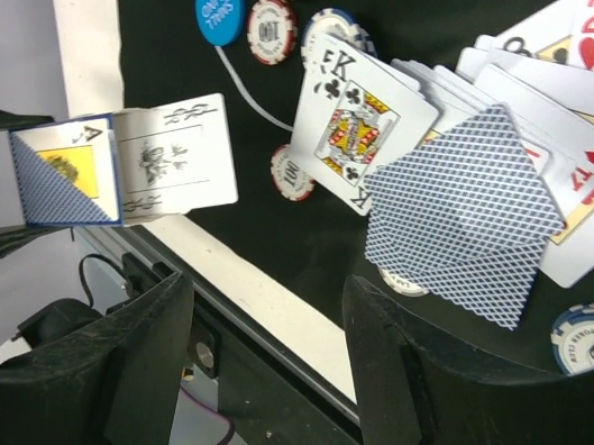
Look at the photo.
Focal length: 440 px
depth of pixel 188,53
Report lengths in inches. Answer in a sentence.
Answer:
Its depth is about 14 in.
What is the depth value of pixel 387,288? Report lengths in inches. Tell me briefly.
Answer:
11 in from the camera.
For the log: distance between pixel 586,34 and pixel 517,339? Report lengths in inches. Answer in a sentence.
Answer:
That's roughly 6 in.
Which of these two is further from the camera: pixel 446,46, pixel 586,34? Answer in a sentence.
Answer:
Pixel 446,46 is further away.
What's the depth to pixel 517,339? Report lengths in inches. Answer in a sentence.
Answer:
I'd estimate 9 in.
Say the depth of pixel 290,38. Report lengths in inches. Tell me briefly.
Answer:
11 in from the camera.
